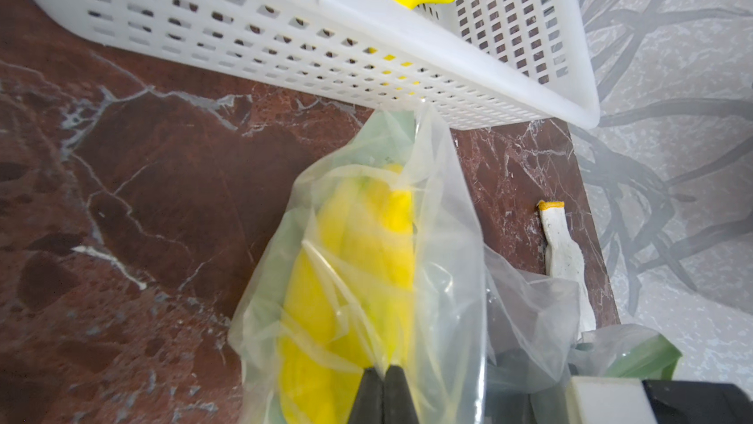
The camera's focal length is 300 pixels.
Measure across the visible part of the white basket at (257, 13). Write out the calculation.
Physical span ≈ 31.5 cm
Edge pixels: (83, 37), (584, 37)
Apparent span = 584 − 83 = 501 px
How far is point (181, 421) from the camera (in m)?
0.123
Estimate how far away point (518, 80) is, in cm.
14.2
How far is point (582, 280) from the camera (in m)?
0.398
